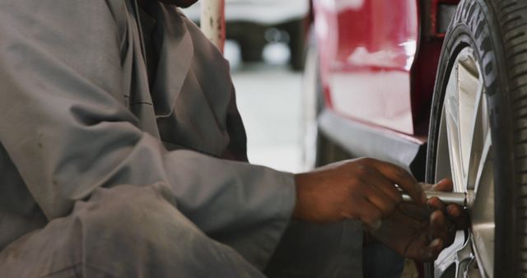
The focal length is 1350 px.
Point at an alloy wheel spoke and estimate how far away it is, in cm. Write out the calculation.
Position in the image: (453, 128)
Endpoints: (453, 69), (456, 191)
Span in the image = √((456 − 453)² + (191 − 69)²) = 122 px
Physical span ≈ 18.9 cm
Depth = focal length × physical span ÷ span in the image = 1350 × 18.9 ÷ 122 = 209.1 cm
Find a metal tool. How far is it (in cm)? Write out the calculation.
Position in the image: (443, 197)
Endpoints: (403, 195), (468, 198)
Span in the image = √((468 − 403)² + (198 − 195)²) = 65 px
Physical span ≈ 9.5 cm
Depth = focal length × physical span ÷ span in the image = 1350 × 9.5 ÷ 65 = 197.3 cm
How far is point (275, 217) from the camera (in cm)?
179.5
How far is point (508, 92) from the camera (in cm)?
176.1
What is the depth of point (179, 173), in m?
1.78
